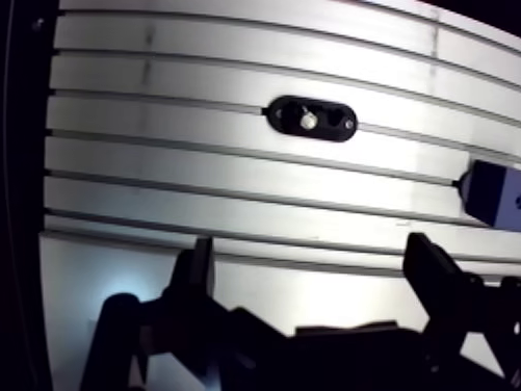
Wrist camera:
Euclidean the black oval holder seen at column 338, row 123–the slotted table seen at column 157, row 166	21.4 centimetres
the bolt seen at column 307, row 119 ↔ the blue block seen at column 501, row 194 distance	25.7 centimetres
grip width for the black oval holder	4.6 centimetres
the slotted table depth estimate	45.9 centimetres
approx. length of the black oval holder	11.0 centimetres
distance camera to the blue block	40.4 centimetres
